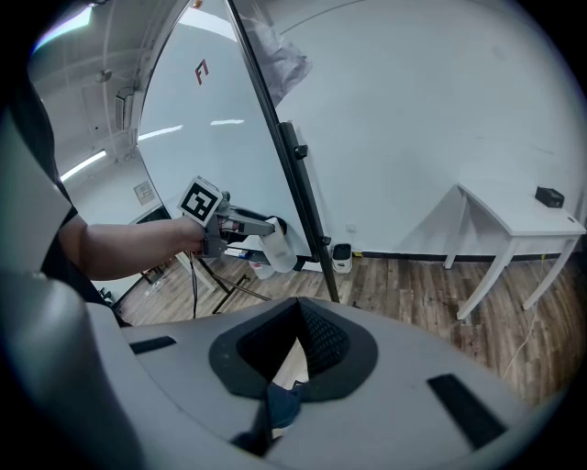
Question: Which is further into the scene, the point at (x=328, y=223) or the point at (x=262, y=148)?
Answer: The point at (x=328, y=223).

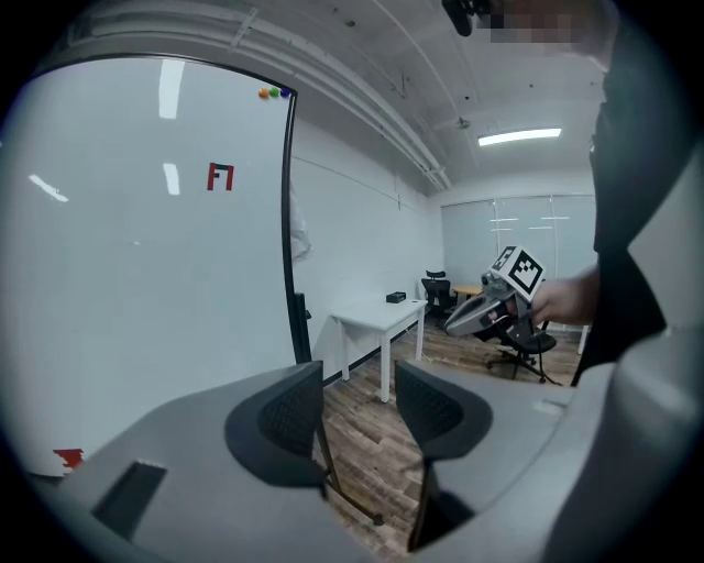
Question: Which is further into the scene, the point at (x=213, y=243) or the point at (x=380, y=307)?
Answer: The point at (x=380, y=307).

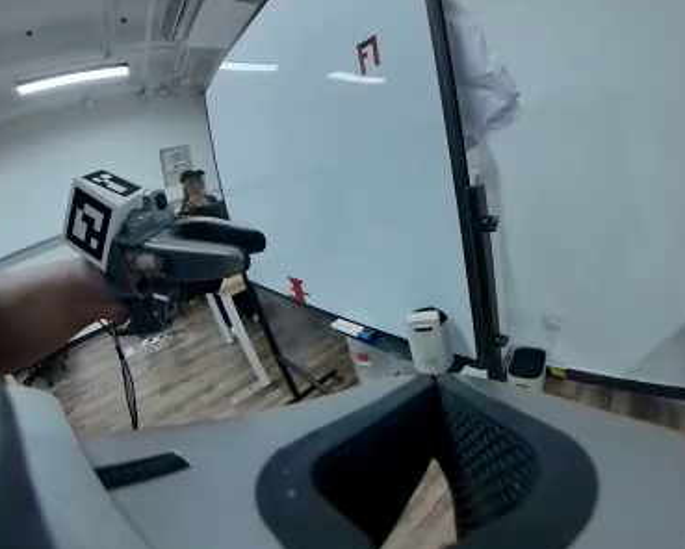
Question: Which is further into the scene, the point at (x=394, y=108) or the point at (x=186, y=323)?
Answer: The point at (x=186, y=323).

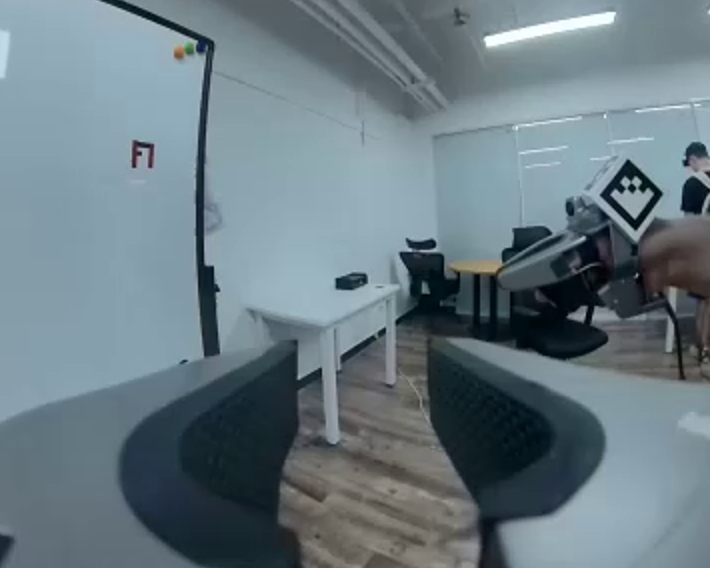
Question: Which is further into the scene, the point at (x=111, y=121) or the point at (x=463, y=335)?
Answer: The point at (x=463, y=335).

